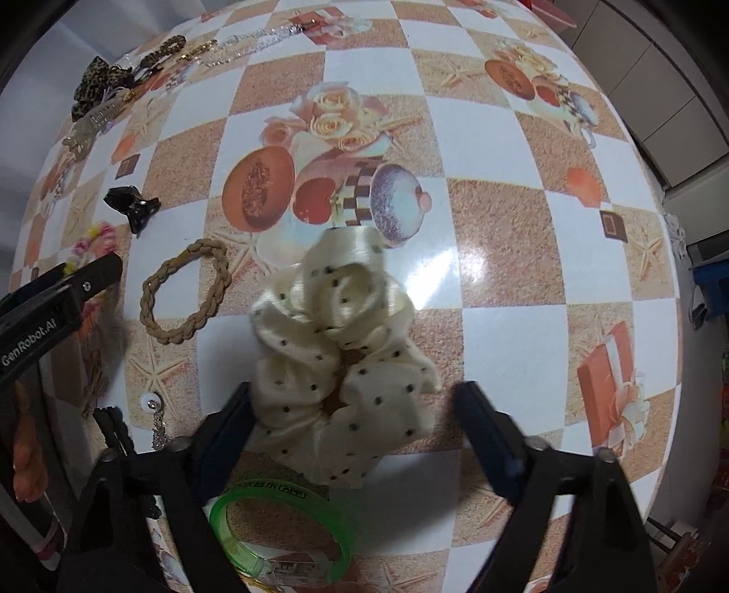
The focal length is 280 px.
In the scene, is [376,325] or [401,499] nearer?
[376,325]

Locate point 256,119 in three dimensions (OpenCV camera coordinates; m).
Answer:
(-0.062, -0.119, 0.136)

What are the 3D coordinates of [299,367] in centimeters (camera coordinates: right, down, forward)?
(-2.1, 2.1, 9.9)

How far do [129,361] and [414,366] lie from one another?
0.160 metres

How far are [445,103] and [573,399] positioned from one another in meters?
0.188

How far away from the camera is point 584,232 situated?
0.120 meters

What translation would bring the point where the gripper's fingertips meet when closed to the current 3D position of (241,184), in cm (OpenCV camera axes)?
(-6.4, -10.5, 0.2)

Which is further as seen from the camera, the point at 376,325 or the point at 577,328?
the point at 577,328

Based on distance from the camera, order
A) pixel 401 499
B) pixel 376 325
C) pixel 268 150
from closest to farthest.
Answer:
1. pixel 376 325
2. pixel 401 499
3. pixel 268 150

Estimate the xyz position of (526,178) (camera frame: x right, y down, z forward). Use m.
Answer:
(0.096, -0.075, 0.125)

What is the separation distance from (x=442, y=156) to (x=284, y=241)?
93mm

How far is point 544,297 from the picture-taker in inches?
4.66

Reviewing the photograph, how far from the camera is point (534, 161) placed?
0.126 metres

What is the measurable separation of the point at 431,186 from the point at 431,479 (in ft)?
0.468

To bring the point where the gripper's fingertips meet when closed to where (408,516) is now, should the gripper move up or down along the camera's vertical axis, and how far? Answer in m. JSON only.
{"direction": "down", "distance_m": 0.067}

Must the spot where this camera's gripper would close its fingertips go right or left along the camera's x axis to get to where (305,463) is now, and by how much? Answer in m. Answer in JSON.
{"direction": "left", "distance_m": 0.022}

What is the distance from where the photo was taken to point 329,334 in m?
0.093

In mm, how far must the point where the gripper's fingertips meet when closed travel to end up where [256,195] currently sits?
110

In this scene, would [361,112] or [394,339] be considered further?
[361,112]

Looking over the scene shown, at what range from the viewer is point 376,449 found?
9.4 cm

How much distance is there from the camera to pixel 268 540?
0.367 ft

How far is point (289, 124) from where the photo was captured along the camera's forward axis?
13.4 centimetres

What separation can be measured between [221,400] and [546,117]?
0.888ft

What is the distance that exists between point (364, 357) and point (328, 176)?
0.301 ft

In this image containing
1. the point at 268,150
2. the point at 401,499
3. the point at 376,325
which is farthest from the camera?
the point at 268,150

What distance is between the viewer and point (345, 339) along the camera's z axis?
0.305ft

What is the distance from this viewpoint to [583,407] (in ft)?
0.364
